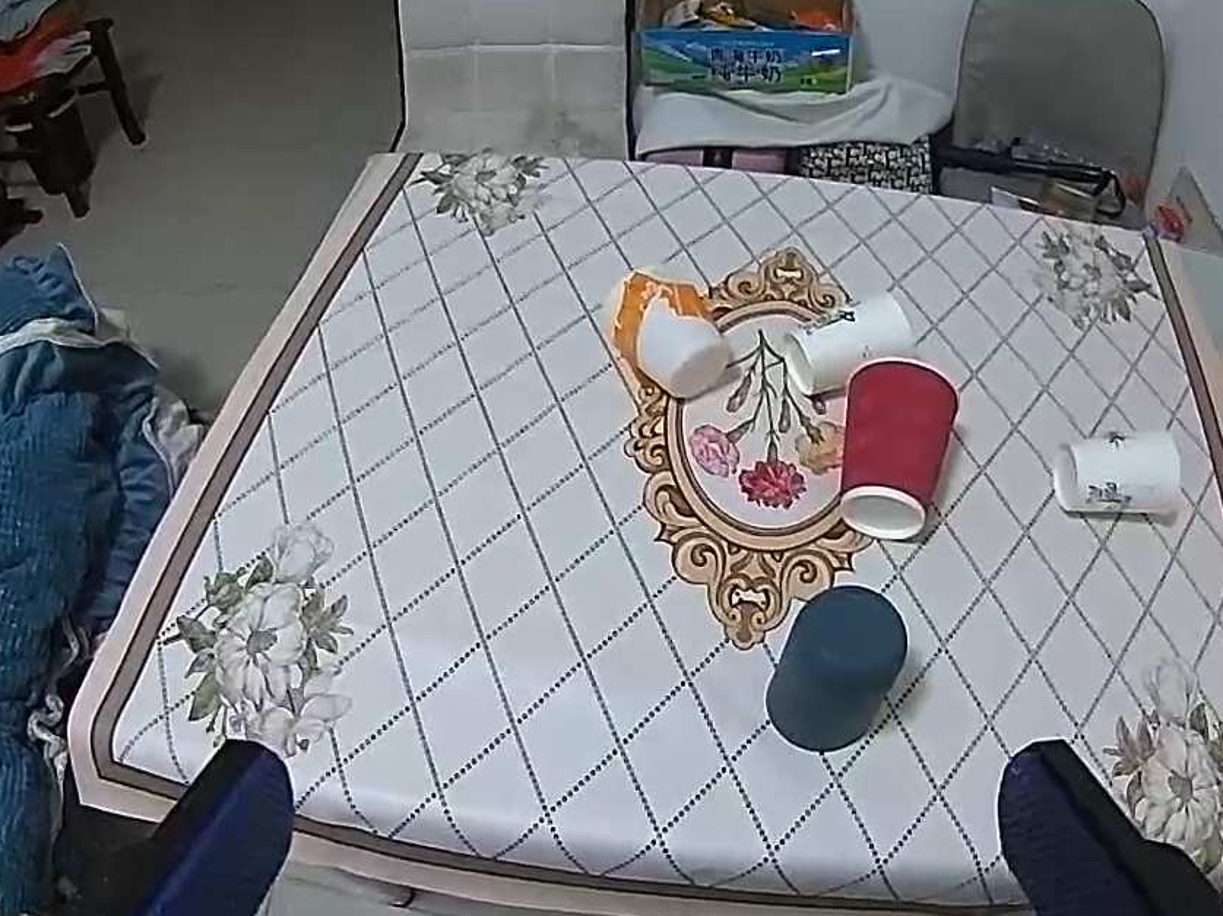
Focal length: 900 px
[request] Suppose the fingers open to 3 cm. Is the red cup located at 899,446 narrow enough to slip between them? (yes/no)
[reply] no
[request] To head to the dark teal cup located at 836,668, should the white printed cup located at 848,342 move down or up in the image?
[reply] down
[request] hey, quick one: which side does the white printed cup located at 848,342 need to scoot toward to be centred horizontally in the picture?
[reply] left
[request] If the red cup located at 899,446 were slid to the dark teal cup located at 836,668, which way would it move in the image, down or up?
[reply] down
